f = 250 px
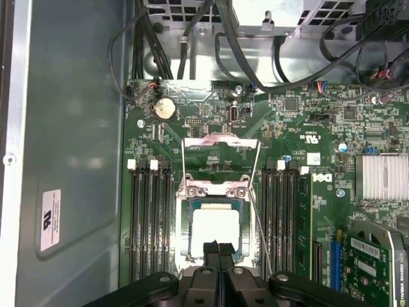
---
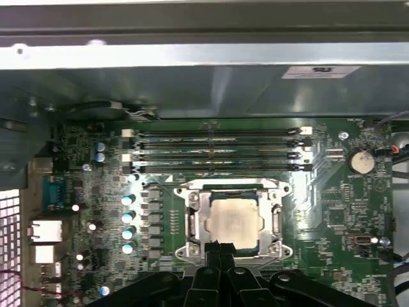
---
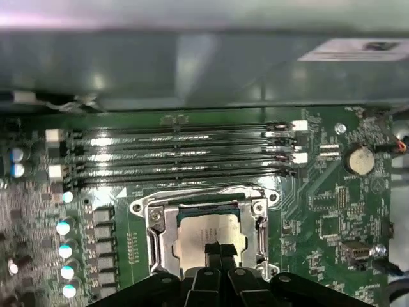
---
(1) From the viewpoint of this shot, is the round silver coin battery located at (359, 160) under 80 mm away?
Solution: no
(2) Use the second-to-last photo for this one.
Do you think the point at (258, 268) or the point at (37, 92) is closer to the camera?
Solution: the point at (37, 92)
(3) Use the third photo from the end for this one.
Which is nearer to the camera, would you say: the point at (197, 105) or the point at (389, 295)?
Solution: the point at (389, 295)
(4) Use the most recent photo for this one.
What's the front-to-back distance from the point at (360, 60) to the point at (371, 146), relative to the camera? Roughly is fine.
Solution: roughly 116 mm
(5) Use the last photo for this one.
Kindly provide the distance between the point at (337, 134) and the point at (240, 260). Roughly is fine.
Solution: roughly 115 mm
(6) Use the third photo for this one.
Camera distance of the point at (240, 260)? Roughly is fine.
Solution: roughly 176 mm
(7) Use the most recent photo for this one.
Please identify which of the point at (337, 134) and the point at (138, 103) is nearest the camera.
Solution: the point at (138, 103)
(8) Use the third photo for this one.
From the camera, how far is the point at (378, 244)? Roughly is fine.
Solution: roughly 198 mm
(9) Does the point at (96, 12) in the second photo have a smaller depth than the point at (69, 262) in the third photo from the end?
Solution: yes
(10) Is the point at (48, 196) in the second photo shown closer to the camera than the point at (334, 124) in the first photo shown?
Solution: yes
